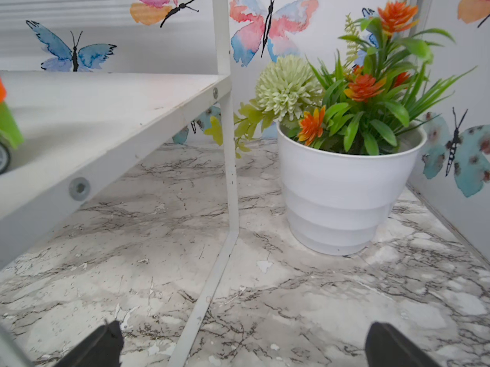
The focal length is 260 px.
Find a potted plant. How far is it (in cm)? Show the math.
Location: (351, 136)
Endpoints: (268, 65), (414, 161)
Size in the image = √((414 − 268)² + (161 − 65)²) = 175 px
Physical size ≈ 14.7 cm
Depth = focal length × physical size ÷ size in the image = 260 × 14.7 ÷ 175 = 21.8 cm
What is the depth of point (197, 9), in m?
0.420
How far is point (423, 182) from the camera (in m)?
0.429
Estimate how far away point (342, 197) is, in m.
0.220
